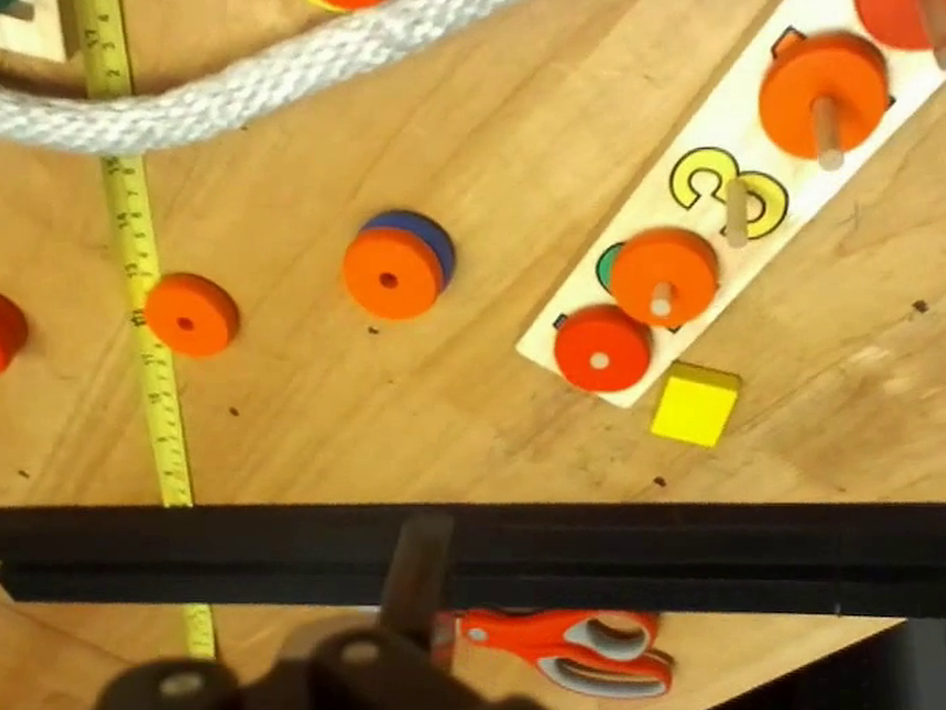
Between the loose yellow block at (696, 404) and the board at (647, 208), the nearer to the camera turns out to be the board.
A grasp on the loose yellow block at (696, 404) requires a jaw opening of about 29 mm.
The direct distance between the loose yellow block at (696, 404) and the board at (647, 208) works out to 93 mm.
